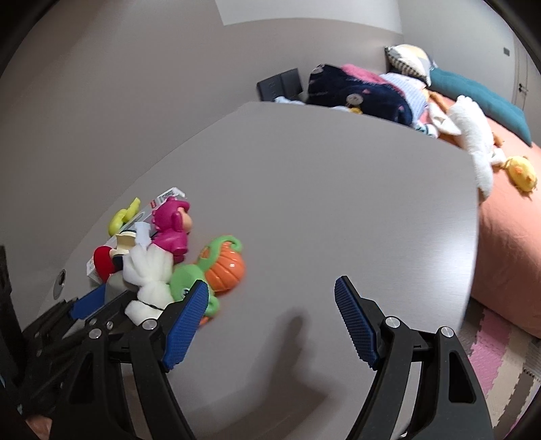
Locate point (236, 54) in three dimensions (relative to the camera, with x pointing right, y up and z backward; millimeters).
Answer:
(-83, 404, -353)

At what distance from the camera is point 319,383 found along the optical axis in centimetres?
10.8

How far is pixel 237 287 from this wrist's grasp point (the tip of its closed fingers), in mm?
49

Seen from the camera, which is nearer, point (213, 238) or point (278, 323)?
point (278, 323)

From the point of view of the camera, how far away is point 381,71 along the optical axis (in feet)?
3.38

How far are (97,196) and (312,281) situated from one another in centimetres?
39.3

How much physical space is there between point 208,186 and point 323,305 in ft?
0.67

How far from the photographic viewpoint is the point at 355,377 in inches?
4.11

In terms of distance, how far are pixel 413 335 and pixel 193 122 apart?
47.2 centimetres

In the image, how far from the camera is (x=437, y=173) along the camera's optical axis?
0.19 metres

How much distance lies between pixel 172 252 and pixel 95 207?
0.898 ft

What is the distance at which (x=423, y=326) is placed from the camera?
0.11 metres

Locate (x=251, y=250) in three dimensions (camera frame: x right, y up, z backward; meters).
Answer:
(-0.018, -0.020, -0.185)

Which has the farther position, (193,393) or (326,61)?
(326,61)

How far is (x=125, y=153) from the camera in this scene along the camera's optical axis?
29.9 centimetres

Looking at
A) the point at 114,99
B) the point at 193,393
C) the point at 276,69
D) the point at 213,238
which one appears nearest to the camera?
the point at 193,393

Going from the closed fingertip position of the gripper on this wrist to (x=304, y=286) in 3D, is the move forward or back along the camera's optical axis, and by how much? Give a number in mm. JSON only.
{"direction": "forward", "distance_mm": 25}

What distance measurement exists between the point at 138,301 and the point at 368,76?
0.73 m

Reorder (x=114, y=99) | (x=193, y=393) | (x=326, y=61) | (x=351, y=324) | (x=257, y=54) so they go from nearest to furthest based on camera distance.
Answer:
(x=351, y=324), (x=193, y=393), (x=114, y=99), (x=257, y=54), (x=326, y=61)

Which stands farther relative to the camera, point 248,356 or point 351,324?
point 248,356

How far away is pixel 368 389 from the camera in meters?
0.10

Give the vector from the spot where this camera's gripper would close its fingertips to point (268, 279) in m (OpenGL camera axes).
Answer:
(-0.004, -0.005, -0.035)

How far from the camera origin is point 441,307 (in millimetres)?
112

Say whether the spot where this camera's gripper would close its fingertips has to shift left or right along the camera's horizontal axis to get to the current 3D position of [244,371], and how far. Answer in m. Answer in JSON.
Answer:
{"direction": "left", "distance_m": 0.020}

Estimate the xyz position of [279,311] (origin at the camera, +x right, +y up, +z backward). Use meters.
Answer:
(0.005, -0.063, -0.147)

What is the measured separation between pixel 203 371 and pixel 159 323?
90 millimetres

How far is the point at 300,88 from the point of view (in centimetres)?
54.6
